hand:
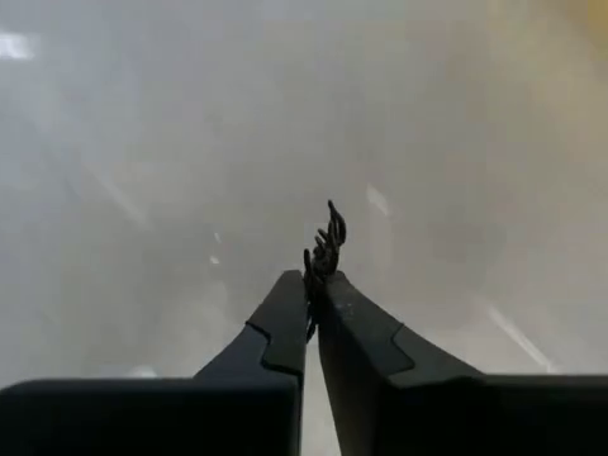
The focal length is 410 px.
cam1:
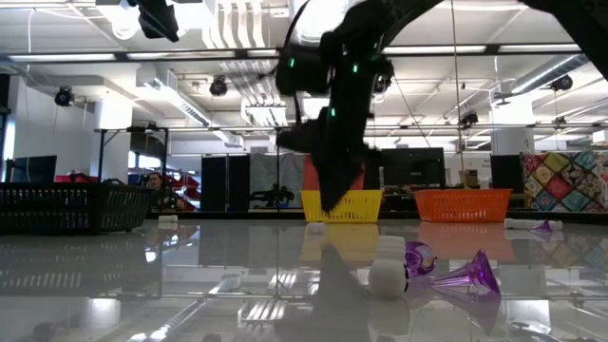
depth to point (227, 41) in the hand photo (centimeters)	12
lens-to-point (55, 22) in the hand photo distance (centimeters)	12
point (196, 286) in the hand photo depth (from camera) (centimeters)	13
